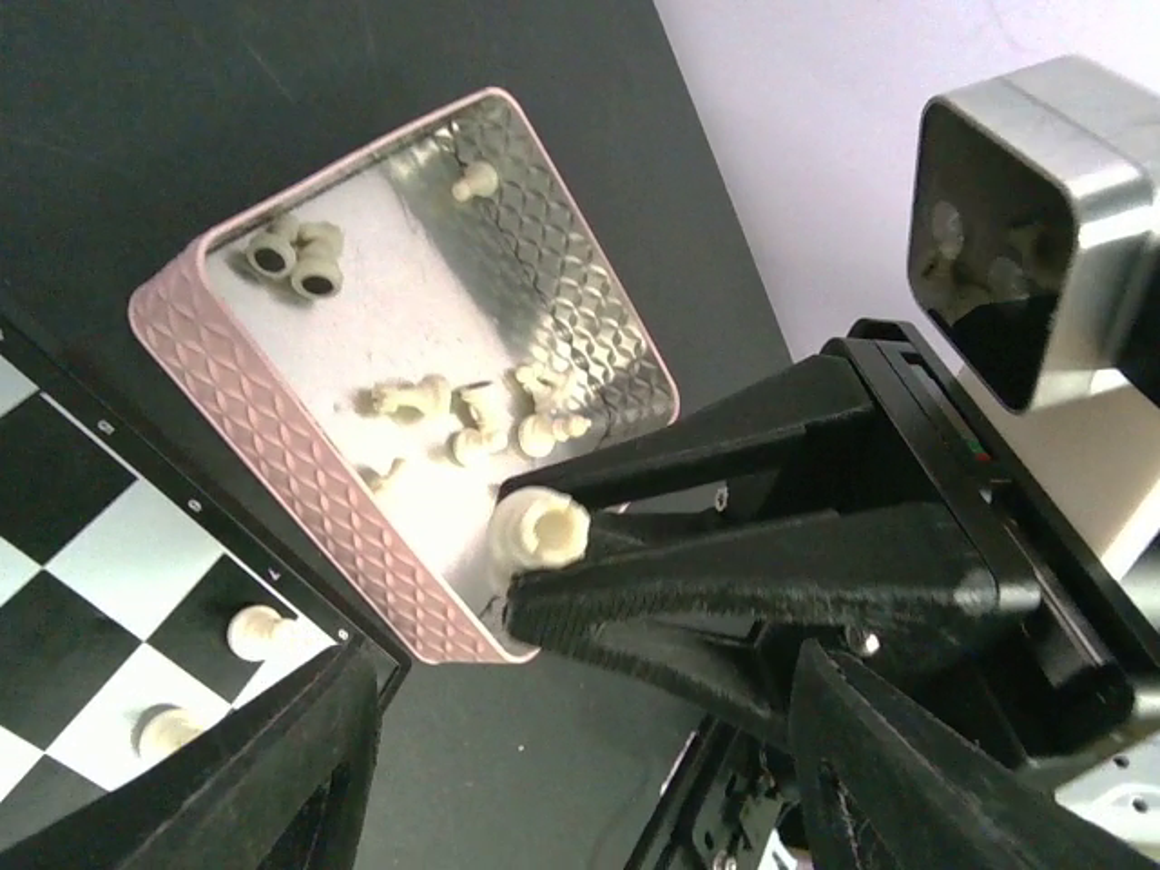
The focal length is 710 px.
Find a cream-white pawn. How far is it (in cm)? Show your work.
Location: (537, 530)
Edge pixels: (516, 490), (548, 567)
Span in the image = sqrt((548 - 516)^2 + (567 - 490)^2) = 83 px
Physical span: about 1.5 cm
Depth = focal length * physical span / span in the image = 710 * 1.5 / 83 = 12.8 cm
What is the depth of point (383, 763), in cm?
7.5
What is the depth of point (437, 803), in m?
0.269
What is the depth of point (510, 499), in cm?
13.0
